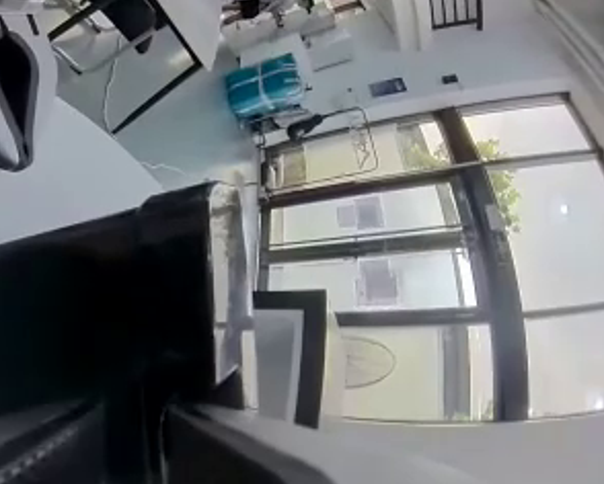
1. What distance is there between the surface at (317, 183) and the surface at (77, 165)?
3.70m
2. Depth of the surface at (407, 66) from the viewer?
4.19m
3. What depth would a depth sensor at the camera report for the surface at (130, 97)?
1.77m
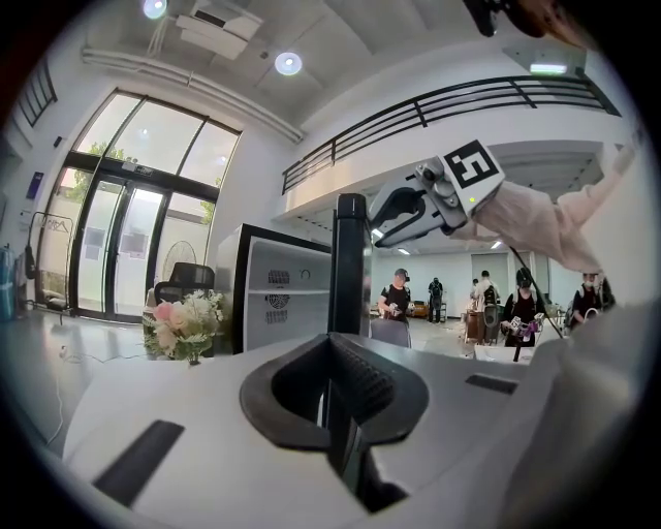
4. What distance is there between the surface at (209, 214) and the surface at (209, 272)?
2.43m
5. Depth of the surface at (397, 146) from the viewer?
1.60m
6. What depth would a depth sensor at the camera report for the surface at (423, 174)?
0.18m
